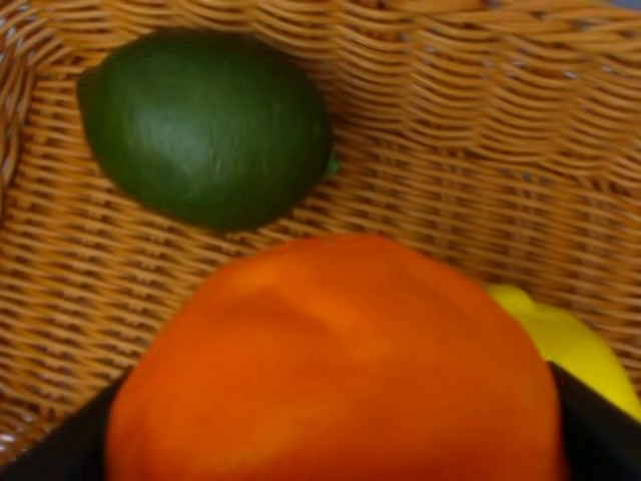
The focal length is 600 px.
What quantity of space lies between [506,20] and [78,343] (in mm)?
186

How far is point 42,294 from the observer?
23.2 cm

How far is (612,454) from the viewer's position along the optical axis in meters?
0.100

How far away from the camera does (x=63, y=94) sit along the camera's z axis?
231mm

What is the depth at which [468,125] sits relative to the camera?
21.9cm

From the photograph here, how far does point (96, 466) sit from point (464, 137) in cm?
16.7

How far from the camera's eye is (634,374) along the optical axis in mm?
222

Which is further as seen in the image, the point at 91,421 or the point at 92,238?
the point at 92,238

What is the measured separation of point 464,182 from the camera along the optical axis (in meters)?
0.225

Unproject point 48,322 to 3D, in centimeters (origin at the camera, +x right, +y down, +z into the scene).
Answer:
(-10.3, 2.9, 23.2)

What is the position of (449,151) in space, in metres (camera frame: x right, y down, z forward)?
(0.049, -0.035, 0.227)

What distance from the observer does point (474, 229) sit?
225 mm

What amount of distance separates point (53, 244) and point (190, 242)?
5.2cm

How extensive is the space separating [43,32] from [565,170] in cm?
19.6

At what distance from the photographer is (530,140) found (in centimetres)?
21.7

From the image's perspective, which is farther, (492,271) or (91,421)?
(492,271)
